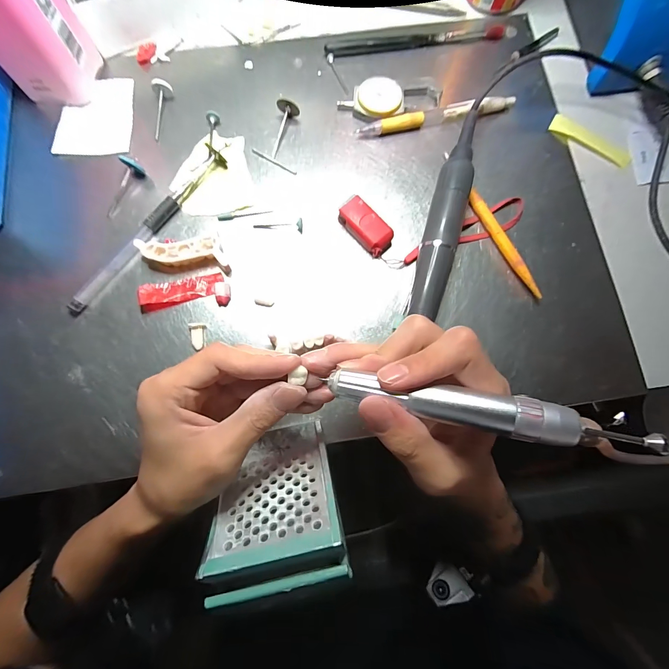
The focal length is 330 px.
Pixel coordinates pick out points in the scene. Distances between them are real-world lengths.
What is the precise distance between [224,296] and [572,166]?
319 millimetres

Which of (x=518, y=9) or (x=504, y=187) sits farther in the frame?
(x=518, y=9)

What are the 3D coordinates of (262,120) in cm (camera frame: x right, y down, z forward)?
(-6.3, -18.8, 29.3)

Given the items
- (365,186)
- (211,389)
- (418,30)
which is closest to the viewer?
(211,389)

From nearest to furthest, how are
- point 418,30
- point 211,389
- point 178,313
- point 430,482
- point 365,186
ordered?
point 430,482 < point 211,389 < point 178,313 < point 365,186 < point 418,30

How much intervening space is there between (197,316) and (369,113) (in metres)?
0.22

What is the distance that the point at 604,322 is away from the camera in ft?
0.89

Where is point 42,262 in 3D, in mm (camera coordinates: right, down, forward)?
(-230, -56, 261)

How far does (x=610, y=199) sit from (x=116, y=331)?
16.56 inches

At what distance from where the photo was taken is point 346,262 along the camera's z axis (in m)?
0.27

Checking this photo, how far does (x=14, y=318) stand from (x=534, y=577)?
455mm

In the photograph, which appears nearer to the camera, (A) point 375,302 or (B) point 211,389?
(B) point 211,389

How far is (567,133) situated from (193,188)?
1.085 ft

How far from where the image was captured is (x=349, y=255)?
0.27m

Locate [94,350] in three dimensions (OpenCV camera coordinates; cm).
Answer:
(-17.8, 1.2, 24.6)

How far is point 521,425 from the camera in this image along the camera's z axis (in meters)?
0.15

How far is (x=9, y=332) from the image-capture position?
0.25m

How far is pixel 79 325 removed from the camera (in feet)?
0.82

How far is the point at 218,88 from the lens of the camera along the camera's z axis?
0.30 m

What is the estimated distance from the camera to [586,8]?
310mm

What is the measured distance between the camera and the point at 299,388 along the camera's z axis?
17.5 centimetres

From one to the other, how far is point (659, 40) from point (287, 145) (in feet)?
1.05
